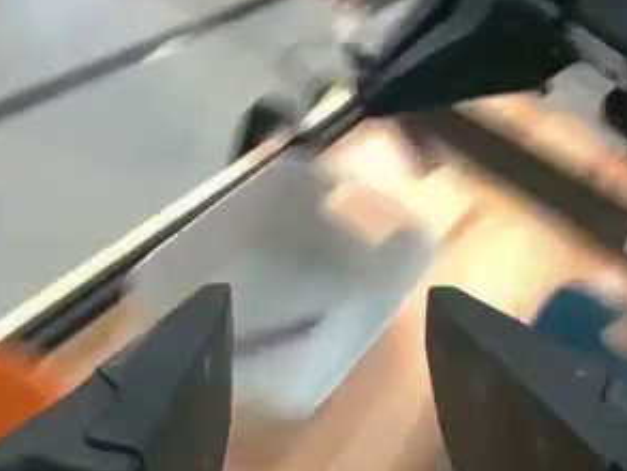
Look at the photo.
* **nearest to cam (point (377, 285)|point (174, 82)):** point (377, 285)
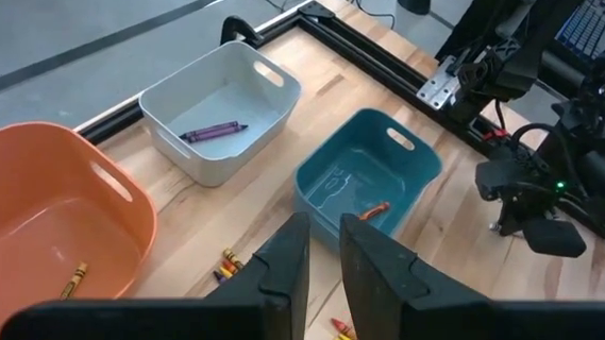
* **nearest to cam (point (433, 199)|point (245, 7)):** point (433, 199)
